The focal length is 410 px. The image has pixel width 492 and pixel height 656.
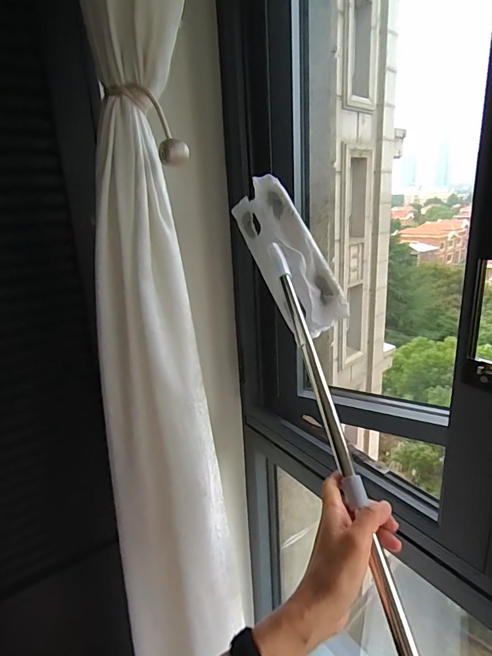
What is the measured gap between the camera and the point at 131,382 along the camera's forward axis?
51.3 cm

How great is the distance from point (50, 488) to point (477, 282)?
2.896ft

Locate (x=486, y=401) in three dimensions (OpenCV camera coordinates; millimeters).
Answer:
(284, 88, 482)

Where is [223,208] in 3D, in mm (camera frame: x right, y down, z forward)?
(-47, -259, 879)

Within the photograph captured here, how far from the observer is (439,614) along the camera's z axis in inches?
43.39

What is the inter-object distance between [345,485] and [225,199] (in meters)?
0.645

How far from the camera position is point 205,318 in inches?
36.28

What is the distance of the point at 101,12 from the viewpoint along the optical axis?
429mm

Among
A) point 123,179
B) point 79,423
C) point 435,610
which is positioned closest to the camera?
point 123,179

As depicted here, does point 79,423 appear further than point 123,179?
Yes

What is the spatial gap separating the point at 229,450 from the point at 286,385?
0.846 ft

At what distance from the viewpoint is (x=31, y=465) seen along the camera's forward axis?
840 millimetres

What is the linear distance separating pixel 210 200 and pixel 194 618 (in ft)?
2.416

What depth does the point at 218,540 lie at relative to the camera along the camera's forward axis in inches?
24.79

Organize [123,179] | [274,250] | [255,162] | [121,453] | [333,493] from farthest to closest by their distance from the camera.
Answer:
[255,162] → [274,250] → [121,453] → [123,179] → [333,493]

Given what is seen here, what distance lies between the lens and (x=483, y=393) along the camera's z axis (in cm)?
48.4

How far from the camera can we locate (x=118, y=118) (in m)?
0.457

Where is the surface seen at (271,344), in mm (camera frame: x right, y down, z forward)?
(58, 36, 911)

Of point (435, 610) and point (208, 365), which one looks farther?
point (435, 610)

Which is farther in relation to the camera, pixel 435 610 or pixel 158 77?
pixel 435 610

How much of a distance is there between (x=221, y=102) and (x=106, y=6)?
0.456 m

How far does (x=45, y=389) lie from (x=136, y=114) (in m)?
0.599

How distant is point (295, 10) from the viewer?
2.340 ft
